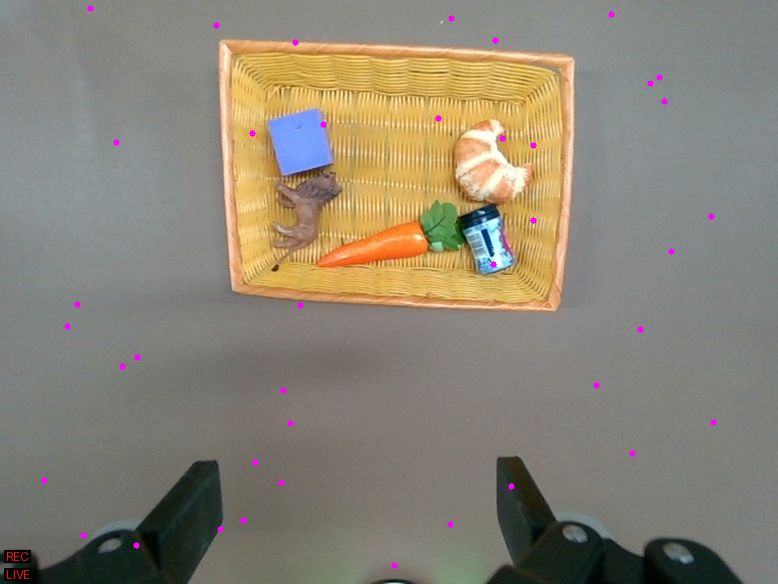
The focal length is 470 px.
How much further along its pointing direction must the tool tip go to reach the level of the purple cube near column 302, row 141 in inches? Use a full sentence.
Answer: To be level with the purple cube near column 302, row 141, the gripper must still advance 15.5 in.
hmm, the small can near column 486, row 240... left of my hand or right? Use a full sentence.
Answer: Compared with the jaws, the small can near column 486, row 240 is off to the right.
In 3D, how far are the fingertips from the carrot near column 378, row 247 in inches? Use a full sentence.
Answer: The carrot near column 378, row 247 sits 17.2 in from the gripper's fingertips.
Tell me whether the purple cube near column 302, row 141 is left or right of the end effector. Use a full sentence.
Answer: To line up with the purple cube near column 302, row 141, the gripper must shift left.
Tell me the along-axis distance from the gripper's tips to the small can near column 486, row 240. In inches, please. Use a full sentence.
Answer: The approach depth from the fingertips to the small can near column 486, row 240 is about 16.0 in.
